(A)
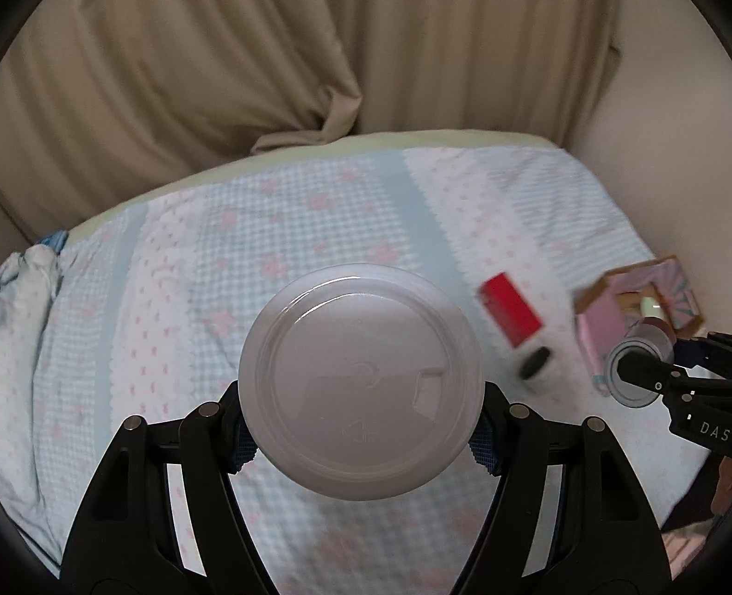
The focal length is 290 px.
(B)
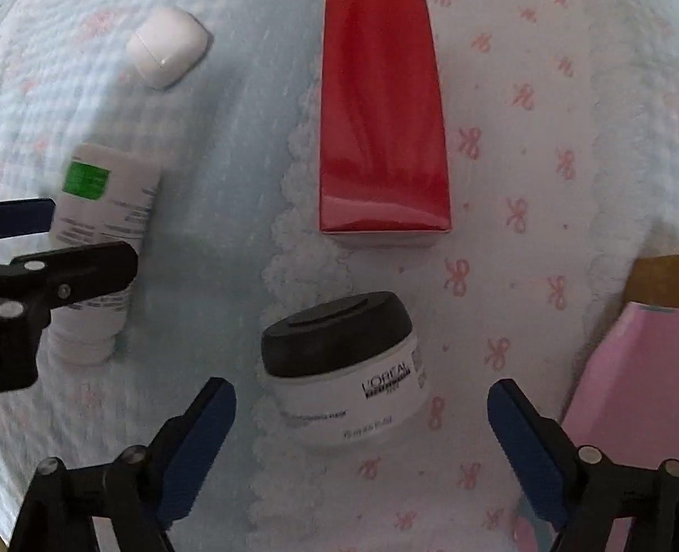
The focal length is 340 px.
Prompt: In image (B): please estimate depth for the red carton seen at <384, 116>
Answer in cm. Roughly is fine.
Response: Close to 10 cm.

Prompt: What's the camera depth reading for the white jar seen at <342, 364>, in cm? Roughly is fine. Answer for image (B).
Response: It's about 10 cm away.

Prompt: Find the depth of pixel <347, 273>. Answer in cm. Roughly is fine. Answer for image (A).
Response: Somewhere near 10 cm.

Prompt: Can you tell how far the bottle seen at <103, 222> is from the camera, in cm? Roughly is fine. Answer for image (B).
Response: 12 cm or so.

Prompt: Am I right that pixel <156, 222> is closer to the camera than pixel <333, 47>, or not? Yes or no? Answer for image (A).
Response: No.

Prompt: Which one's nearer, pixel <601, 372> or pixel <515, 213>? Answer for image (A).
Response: Pixel <601, 372>, by the look of it.

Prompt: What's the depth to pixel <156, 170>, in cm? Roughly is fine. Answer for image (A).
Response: 57 cm, roughly.

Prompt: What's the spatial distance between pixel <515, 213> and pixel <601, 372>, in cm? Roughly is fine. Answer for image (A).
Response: Just about 35 cm.

